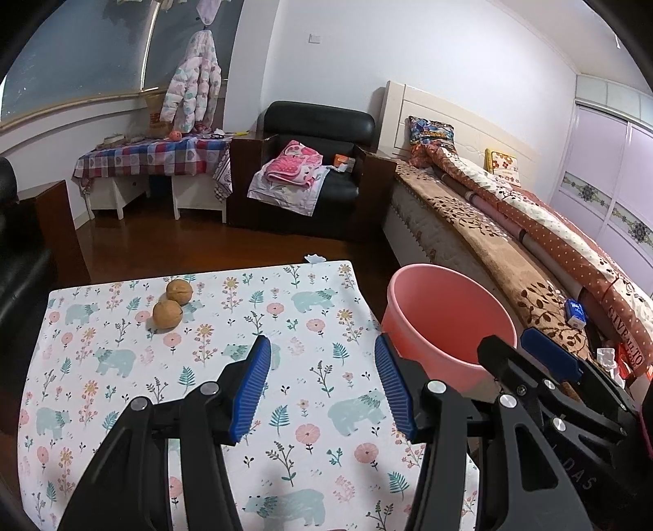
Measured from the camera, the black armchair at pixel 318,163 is 1.4 m away.
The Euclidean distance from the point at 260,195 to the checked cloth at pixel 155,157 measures 0.7 m.
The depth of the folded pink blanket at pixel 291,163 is 1.2 m.
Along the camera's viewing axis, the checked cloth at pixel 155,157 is 1.1 m out.
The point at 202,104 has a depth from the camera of 1.2 m.
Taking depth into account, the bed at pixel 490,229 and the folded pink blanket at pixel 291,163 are 1.0 m apart.
